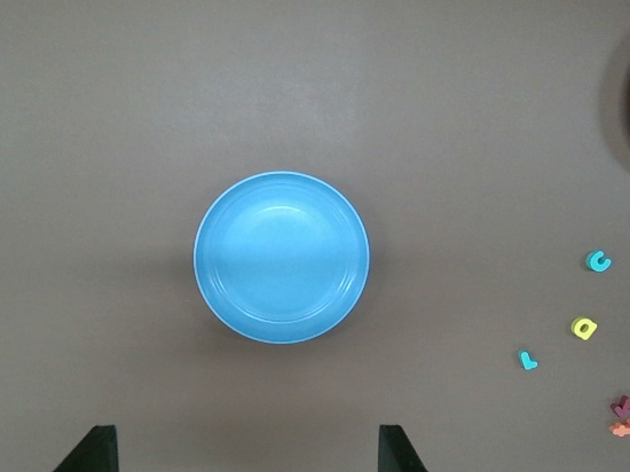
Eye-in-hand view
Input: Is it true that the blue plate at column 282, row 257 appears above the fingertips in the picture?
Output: Yep
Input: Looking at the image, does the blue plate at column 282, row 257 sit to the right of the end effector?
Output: Yep
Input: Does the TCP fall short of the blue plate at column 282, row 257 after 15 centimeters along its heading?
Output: Yep
